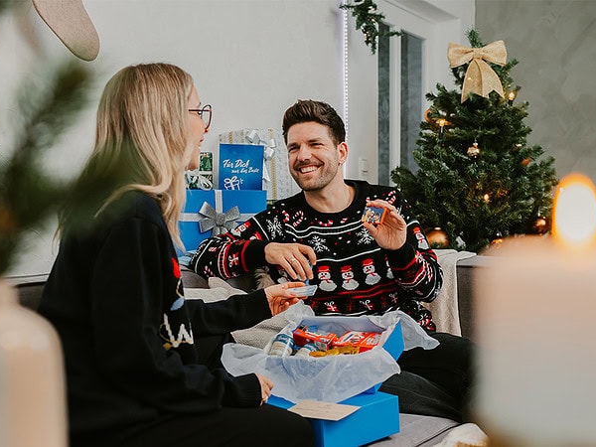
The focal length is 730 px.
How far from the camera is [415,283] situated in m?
2.06

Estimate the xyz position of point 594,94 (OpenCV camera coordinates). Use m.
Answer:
(1.75, -0.76, 4.31)

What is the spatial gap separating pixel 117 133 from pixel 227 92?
1672mm

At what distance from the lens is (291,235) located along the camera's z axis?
222 cm

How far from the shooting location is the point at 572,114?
4.38 metres

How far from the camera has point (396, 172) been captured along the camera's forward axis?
354 cm

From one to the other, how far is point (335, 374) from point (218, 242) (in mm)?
723

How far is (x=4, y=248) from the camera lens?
0.88ft

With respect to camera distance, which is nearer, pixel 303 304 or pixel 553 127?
pixel 303 304

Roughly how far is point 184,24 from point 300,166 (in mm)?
808

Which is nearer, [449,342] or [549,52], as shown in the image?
[449,342]

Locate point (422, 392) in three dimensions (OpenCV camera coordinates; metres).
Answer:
(0.32, 0.43, 1.85)

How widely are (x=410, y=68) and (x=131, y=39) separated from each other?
224 centimetres

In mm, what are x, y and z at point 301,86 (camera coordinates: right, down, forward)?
(15, -611, 3255)

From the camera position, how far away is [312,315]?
2003mm

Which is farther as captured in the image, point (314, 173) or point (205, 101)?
point (205, 101)

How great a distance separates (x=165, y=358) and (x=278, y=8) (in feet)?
7.58

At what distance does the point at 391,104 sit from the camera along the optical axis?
13.5 feet

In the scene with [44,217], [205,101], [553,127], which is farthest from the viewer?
[553,127]

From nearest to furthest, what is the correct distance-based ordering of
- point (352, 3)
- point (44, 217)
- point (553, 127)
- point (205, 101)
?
point (44, 217) < point (205, 101) < point (352, 3) < point (553, 127)

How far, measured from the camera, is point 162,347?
109 cm

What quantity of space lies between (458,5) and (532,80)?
66 cm

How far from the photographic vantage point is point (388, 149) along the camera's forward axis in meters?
4.11
